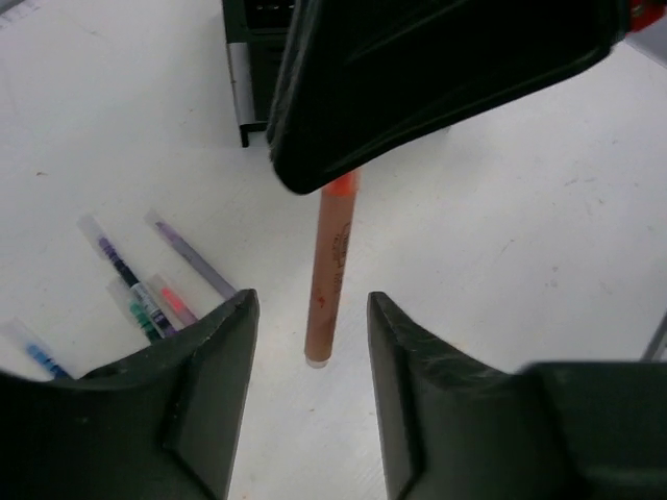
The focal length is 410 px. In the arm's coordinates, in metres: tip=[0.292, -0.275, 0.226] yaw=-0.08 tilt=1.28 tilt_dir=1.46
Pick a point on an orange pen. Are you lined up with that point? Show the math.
Orange pen: at (339, 193)
Where the gripper would land, going straight down: (295, 368)
Error right in the image ≈ 0.005 m
Error up in the image ≈ 0.020 m
Image right, in the arm's axes = (cos(yaw), sin(yaw)) = (cos(-0.08), sin(-0.08)) = (0.997, -0.080)
Image up, in the arm's axes = (-sin(yaw), cos(yaw)) = (0.080, 0.997)
Move = error right · image right + error up · image up = 0.005 · (0.997, -0.080) + 0.020 · (0.080, 0.997) = (0.007, 0.020) m
Target = tip + move = (0.292, -0.275) + (0.007, 0.020) = (0.299, -0.255) m
Length of the move = √(0.007² + 0.020²) = 0.021 m
Lined up (within 0.02 m)? 0.021 ≥ 0.02, so no
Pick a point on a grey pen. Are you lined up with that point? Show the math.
Grey pen: at (221, 285)
Where the gripper would land, going straight down: (295, 368)
Error right in the image ≈ -0.066 m
Error up in the image ≈ 0.068 m
Image right, in the arm's axes = (cos(yaw), sin(yaw)) = (cos(-0.08), sin(-0.08)) = (0.997, -0.080)
Image up, in the arm's axes = (-sin(yaw), cos(yaw)) = (0.080, 0.997)
Move = error right · image right + error up · image up = -0.066 · (0.997, -0.080) + 0.068 · (0.080, 0.997) = (-0.060, 0.073) m
Target = tip + move = (0.292, -0.275) + (-0.060, 0.073) = (0.232, -0.202) m
Length of the move = √((-0.060)² + 0.073²) = 0.094 m
Lined up (within 0.02 m)? 0.094 ≥ 0.02, so no
